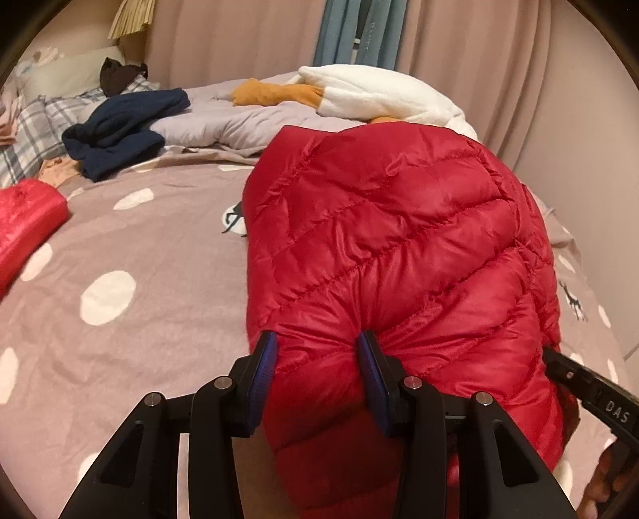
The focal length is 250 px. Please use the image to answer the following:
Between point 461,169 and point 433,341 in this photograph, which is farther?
point 461,169

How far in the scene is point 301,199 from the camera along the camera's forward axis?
15.8 centimetres

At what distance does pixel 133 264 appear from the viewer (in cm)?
15.7

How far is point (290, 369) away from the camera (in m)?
0.111

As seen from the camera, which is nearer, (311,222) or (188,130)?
(311,222)

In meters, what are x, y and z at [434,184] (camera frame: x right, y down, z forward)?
(0.071, -0.055, 0.132)

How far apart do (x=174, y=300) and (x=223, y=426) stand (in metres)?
0.113

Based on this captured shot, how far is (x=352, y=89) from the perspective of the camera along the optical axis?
1.594 feet

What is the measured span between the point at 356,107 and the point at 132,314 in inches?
24.33

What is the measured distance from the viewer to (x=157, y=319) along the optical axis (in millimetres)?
132

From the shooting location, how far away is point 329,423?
0.094 m

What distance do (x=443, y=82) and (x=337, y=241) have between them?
4.215 feet

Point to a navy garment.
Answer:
[120, 131]

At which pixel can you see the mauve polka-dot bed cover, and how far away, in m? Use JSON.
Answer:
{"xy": [120, 319], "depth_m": 0.123}

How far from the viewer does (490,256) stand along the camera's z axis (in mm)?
124

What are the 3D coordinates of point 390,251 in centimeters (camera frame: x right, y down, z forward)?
(3.9, -1.3, 13.1)

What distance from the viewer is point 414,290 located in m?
0.122

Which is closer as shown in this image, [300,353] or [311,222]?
[300,353]

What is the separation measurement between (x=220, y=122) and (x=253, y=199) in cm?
32.8
